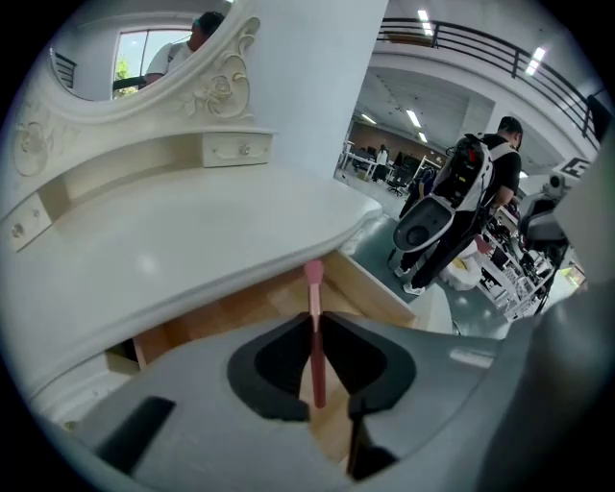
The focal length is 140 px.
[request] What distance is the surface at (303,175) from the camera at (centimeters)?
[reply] ~35.1 centimeters
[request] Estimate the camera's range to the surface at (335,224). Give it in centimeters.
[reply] ~20.7 centimeters
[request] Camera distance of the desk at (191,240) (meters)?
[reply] ~0.123 meters
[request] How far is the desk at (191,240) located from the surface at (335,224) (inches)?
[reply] ~7.1 inches
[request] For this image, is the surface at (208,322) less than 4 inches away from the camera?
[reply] no
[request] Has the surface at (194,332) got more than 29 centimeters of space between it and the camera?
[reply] no
